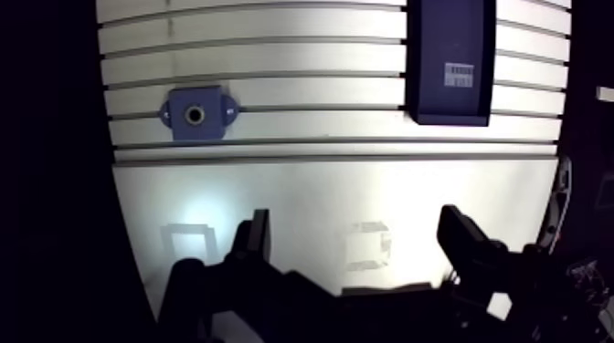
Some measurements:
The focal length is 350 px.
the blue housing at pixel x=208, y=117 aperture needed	0.076m
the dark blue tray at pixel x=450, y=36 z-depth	0.454m
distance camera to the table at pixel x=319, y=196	0.546m
